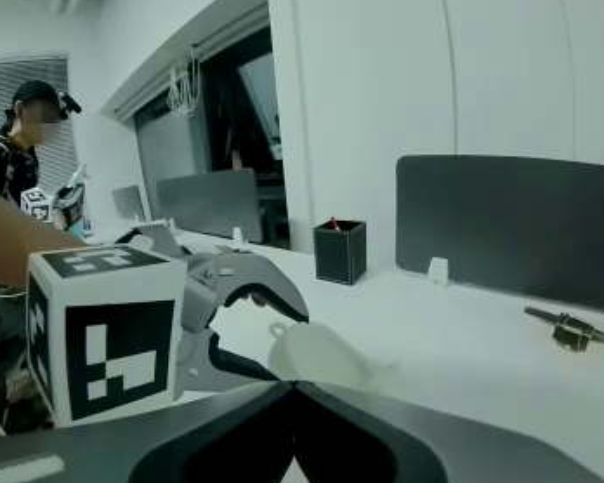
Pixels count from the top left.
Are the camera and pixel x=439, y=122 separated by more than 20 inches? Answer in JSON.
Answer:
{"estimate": true}
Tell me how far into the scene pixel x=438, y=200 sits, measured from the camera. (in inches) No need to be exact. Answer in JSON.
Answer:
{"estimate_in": 18}
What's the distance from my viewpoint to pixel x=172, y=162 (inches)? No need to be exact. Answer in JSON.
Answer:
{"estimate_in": 79}
